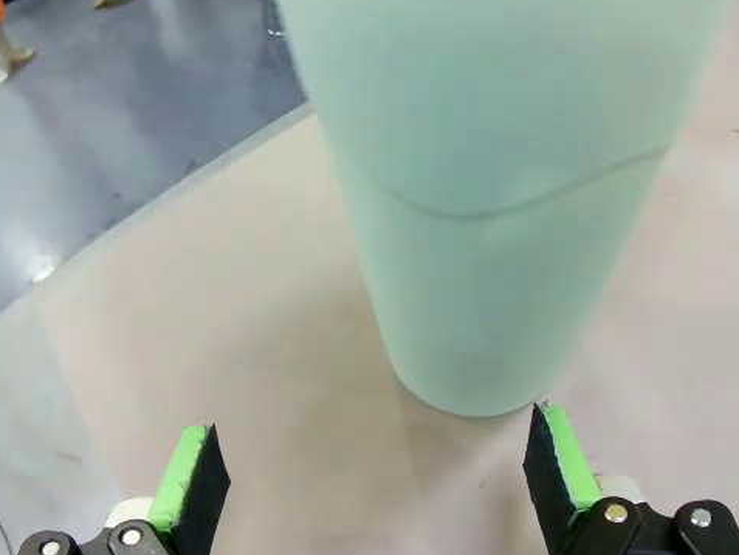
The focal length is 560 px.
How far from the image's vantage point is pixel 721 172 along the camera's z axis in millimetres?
235

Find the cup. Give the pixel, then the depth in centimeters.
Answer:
(501, 144), 8.3 centimeters

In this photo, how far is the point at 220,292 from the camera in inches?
9.00

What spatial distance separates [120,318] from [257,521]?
110mm

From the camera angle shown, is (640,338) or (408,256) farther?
(640,338)

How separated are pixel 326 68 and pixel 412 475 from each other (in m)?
0.13

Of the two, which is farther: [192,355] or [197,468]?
[192,355]

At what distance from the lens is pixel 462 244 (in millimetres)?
106

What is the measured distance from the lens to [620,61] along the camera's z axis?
2.77 inches

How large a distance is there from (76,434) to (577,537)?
139.9 centimetres

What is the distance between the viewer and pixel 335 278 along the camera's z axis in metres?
0.23

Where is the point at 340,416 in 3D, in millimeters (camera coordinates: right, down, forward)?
(-10, 48, 191)

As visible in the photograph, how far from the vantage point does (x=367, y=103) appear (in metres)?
0.09

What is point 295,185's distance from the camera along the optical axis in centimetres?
26.1

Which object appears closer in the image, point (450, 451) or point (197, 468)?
point (197, 468)

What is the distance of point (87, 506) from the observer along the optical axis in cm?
110.8

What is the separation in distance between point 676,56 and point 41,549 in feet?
0.45

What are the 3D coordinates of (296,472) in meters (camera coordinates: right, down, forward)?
(-0.024, 0.066, 0.180)
